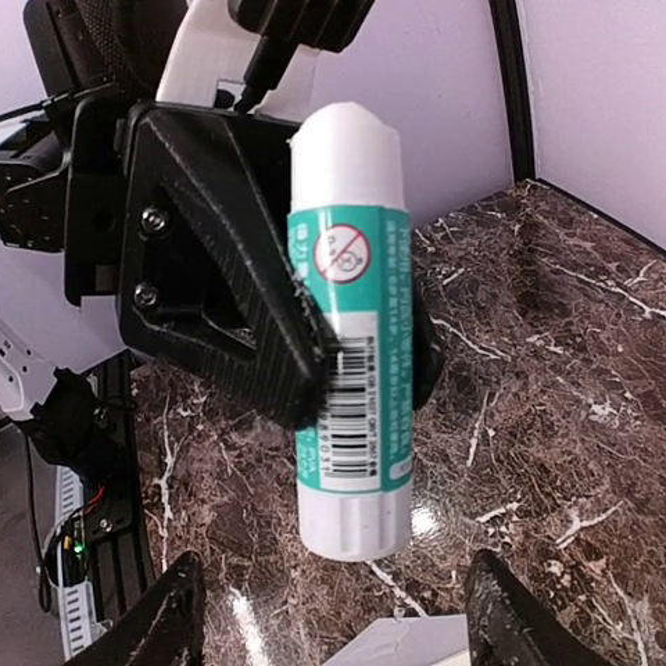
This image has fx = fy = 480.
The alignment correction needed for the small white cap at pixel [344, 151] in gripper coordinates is 0.1 in to the right and 3.2 in up.
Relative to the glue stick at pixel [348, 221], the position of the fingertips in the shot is lower.
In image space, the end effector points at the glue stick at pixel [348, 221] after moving up.
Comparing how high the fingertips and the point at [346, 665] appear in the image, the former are higher.
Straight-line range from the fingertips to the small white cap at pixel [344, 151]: 3.4 in.
